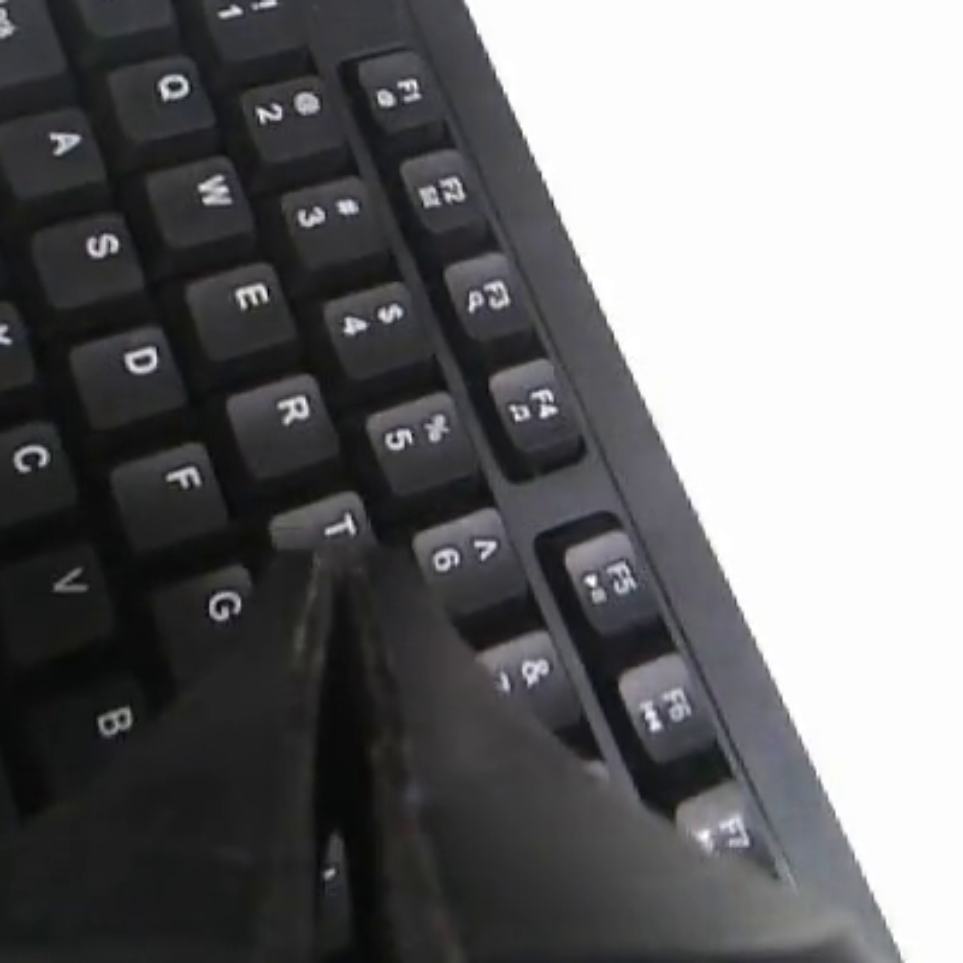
- Estimate the gripper-frame move that brings the fingertips to the keyboard located at 66,256. Reply in plain English.
- Approximately 3.8 cm to the left, 2.8 cm up and 6.7 cm forward.
